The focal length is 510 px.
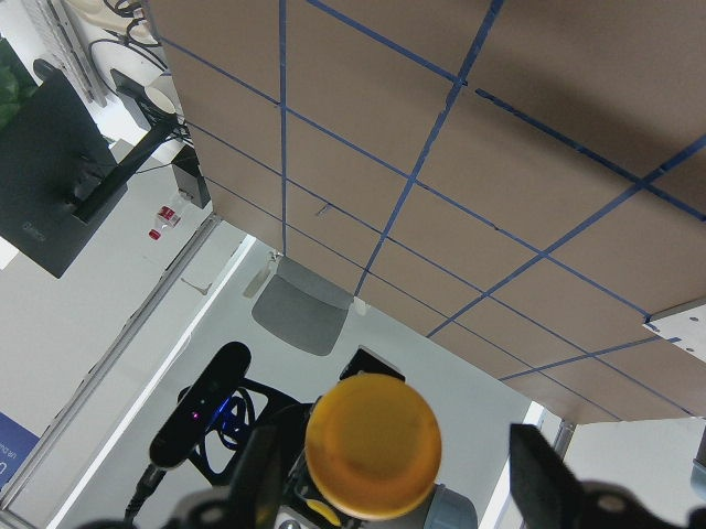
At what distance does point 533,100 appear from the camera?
0.56 m

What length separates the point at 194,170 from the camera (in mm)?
1342

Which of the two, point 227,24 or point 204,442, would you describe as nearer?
point 204,442

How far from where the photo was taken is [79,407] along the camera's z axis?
1.27 meters

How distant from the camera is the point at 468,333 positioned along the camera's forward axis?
128.0 centimetres

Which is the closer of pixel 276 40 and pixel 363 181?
pixel 276 40

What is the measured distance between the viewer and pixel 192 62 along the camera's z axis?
84.1 centimetres

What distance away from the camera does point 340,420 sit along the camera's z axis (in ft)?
0.45

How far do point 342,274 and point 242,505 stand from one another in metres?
1.27

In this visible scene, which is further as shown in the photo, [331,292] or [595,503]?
[331,292]

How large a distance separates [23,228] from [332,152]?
0.72 meters

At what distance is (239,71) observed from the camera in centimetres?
79.4

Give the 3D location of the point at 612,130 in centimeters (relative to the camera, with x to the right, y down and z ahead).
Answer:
(26.7, -13.8, 53.6)

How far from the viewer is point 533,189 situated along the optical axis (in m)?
0.68

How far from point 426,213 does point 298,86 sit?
297 millimetres

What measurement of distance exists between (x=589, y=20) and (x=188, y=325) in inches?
86.64

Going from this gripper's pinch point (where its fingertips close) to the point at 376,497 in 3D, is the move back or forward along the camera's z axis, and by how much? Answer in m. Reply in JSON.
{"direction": "back", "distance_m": 0.031}

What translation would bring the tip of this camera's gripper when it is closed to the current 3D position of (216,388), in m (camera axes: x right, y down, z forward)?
(-0.099, 0.019, 0.155)

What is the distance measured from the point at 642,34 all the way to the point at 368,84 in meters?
0.33

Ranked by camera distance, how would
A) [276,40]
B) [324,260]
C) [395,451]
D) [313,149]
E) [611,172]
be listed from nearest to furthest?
[395,451]
[611,172]
[276,40]
[313,149]
[324,260]

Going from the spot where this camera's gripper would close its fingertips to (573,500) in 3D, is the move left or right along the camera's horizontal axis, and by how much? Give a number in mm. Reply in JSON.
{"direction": "right", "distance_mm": 35}

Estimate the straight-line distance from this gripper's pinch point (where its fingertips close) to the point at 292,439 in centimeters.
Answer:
13.7

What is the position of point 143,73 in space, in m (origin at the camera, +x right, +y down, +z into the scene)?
(-0.466, -0.407, 1.102)

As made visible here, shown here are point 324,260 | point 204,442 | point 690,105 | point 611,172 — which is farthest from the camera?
point 324,260

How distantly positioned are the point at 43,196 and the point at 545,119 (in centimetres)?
103.3

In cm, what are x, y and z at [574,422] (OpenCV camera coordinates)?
(61.3, 46.2, 145.4)

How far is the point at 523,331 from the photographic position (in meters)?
1.09
